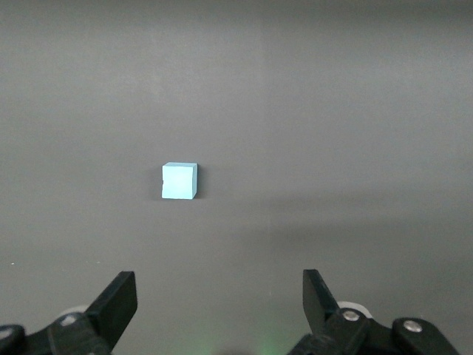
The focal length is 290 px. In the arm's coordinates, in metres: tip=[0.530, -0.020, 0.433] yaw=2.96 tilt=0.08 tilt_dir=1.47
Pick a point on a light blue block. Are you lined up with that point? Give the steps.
Light blue block: pixel (179, 175)
Where the gripper would land: (232, 176)
Error right in the image ~ -0.098 m
Error up in the image ~ 0.013 m
Image right, in the arm's axes = (cos(yaw), sin(yaw)) = (cos(2.96), sin(2.96)) = (-0.984, 0.181)
Image up, in the arm's axes = (-sin(yaw), cos(yaw)) = (-0.181, -0.984)
Move = error right * image right + error up * image up = -0.098 * (-0.984, 0.181) + 0.013 * (-0.181, -0.984) = (0.094, -0.031) m
Target = tip + move = (0.530, -0.020) + (0.094, -0.031) = (0.624, -0.051) m
Length of the move = sqrt(0.094**2 + (-0.031)**2) = 0.099 m
Lined up (within 0.02 m)? 0.099 >= 0.02, so no
